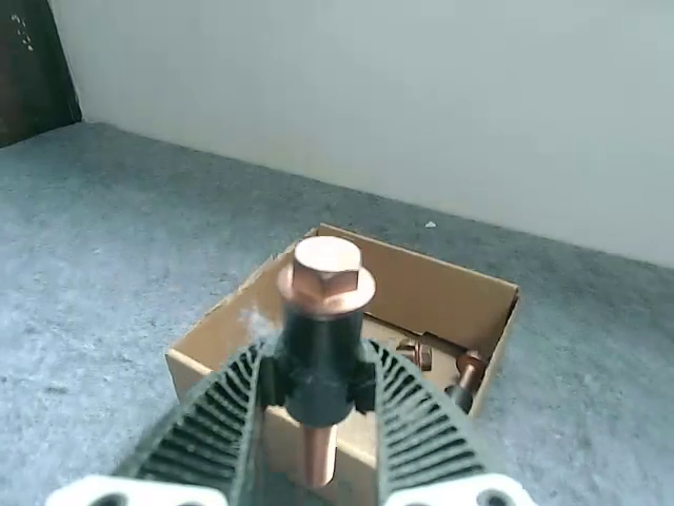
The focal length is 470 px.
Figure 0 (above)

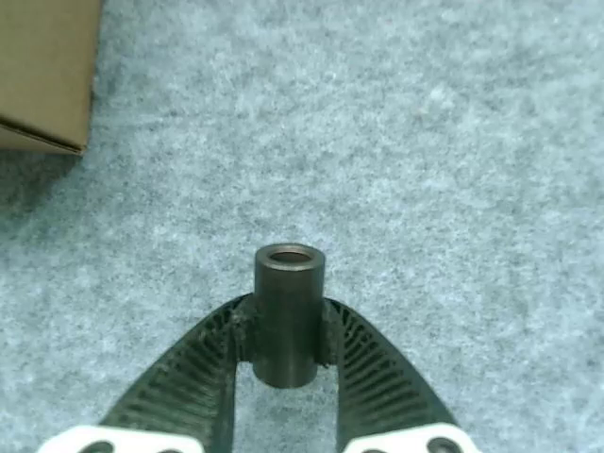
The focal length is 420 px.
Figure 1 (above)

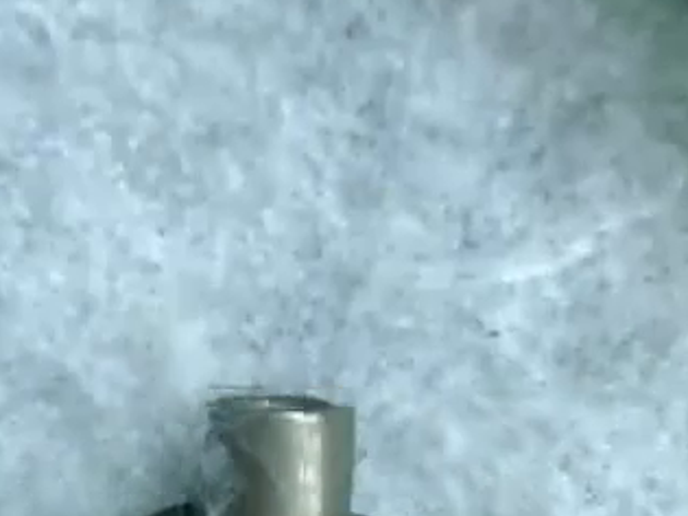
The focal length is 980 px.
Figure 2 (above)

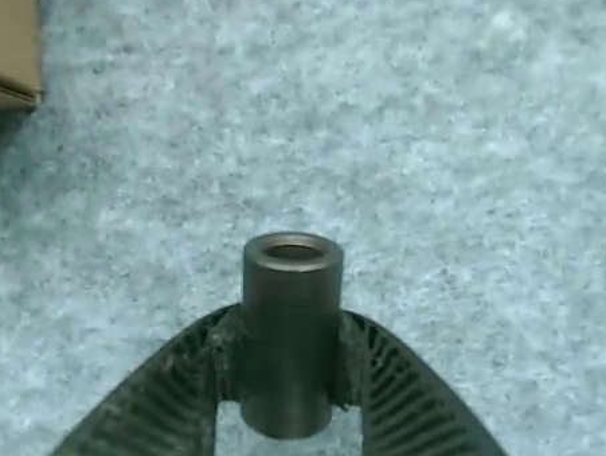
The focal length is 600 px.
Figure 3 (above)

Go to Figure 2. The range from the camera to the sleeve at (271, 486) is 103 mm.
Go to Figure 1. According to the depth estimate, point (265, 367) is 117 mm from the camera.
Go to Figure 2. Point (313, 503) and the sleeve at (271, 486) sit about 5 mm from each other.
